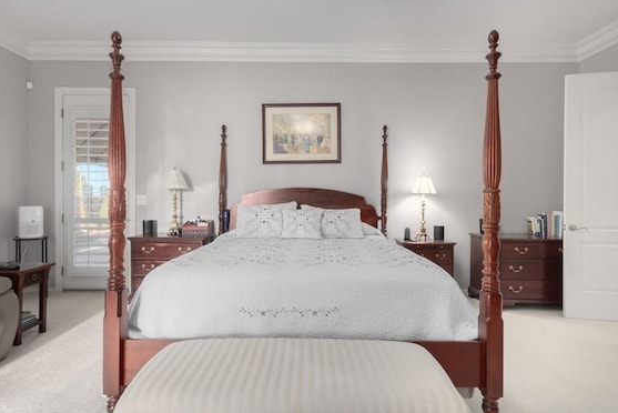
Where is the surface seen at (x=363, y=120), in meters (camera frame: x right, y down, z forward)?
(0.67, -1.06, 4.77)

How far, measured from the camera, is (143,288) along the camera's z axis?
222cm

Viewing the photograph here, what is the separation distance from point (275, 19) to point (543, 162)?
3.59 m

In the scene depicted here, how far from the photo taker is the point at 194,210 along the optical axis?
4753 mm

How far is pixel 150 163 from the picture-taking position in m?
4.73

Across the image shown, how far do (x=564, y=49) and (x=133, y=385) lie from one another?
558cm

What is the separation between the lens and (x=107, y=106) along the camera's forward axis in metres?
4.67

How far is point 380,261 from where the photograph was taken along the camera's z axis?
8.26 ft

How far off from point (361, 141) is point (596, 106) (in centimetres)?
237

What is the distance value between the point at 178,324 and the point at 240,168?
288 centimetres

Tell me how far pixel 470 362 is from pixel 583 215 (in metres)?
2.72

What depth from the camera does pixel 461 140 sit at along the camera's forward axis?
4780 millimetres

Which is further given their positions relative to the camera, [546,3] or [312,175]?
[312,175]

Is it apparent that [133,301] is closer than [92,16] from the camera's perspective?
Yes

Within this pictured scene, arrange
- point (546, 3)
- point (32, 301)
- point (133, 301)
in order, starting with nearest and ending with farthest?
point (133, 301), point (546, 3), point (32, 301)

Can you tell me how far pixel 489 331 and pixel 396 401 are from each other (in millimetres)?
893

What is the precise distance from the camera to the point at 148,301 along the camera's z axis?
216cm

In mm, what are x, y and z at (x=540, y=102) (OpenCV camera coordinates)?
(2829, -1269, 4776)

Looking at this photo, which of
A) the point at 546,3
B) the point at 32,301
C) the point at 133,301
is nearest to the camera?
the point at 133,301

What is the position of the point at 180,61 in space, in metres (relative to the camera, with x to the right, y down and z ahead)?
(-1.58, -1.78, 4.67)

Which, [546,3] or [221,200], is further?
[221,200]

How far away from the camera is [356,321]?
2111 mm

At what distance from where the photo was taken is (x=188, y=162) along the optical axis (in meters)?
4.74
